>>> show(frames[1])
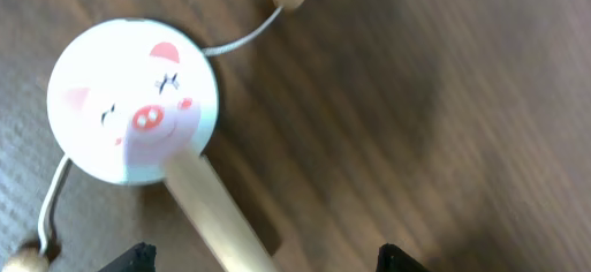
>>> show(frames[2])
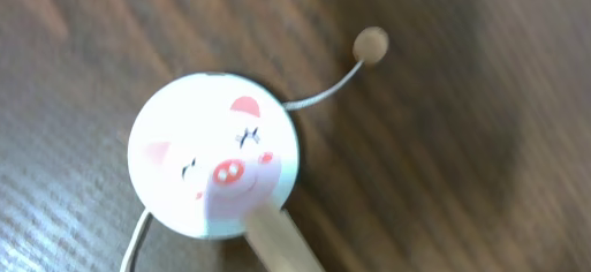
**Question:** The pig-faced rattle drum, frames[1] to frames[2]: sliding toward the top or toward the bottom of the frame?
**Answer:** toward the bottom

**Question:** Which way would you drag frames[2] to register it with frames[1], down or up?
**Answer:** up

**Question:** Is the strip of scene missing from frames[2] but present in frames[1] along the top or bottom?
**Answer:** bottom

